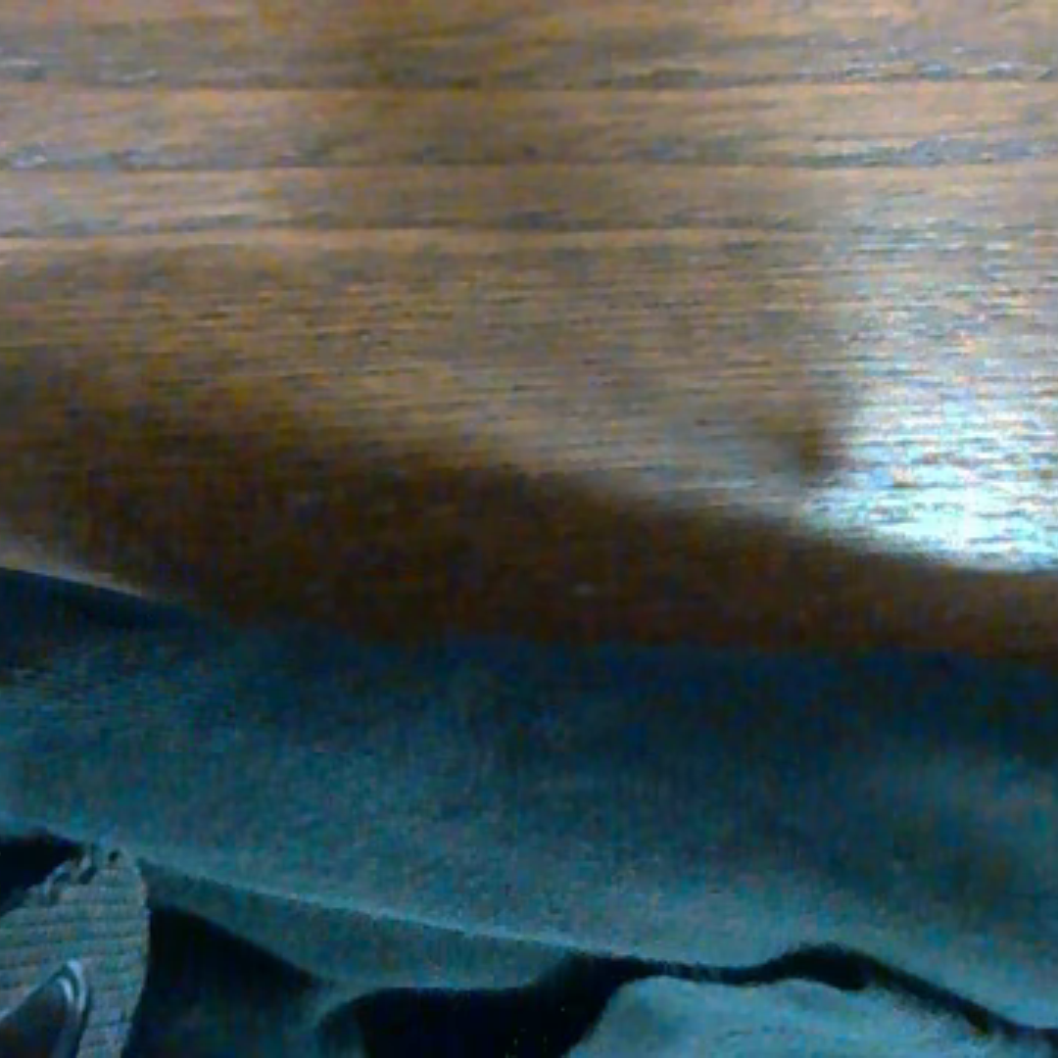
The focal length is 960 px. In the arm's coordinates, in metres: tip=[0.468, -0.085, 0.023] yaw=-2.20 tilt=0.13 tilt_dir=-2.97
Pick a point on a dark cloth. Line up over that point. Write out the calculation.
Dark cloth: at (498, 847)
Going straight down, the gripper lands at: (600, 823)
Gap right in the image ≈ -0.011 m
Gap up in the image ≈ -0.002 m
Image right, in the arm's axes = (cos(yaw), sin(yaw)) = (cos(-2.20), sin(-2.20)) = (-0.589, -0.808)
Image up, in the arm's axes = (-sin(yaw), cos(yaw)) = (0.808, -0.589)
Move = gap right * image right + gap up * image up = -0.011 * (-0.589, -0.808) + (-0.002) * (0.808, -0.589) = (0.005, 0.010) m
New position = tip + move = (0.468, -0.085) + (0.005, 0.010) = (0.473, -0.075) m
Length of the move = sqrt(0.005^2 + 0.010^2) = 0.011 m
Already lined up (within 0.02 m)? 0.011 < 0.02, so yes
